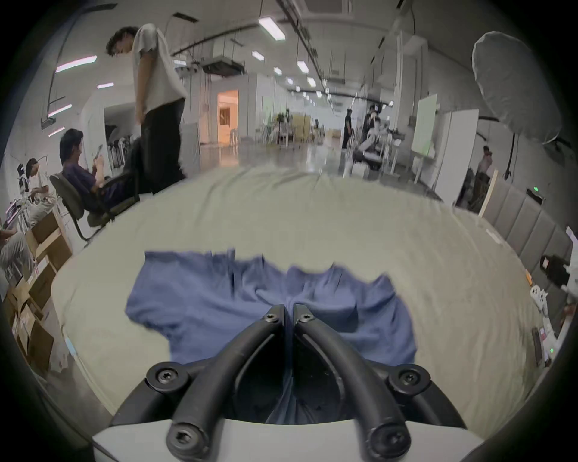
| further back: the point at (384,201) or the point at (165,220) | The point at (384,201) |
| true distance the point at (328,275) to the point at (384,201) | 59 cm |
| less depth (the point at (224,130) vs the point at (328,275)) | The point at (328,275) |
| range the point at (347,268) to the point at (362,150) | 389 cm |
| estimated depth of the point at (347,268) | 37 cm |
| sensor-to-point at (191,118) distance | 519 cm |
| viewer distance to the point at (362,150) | 338 cm |
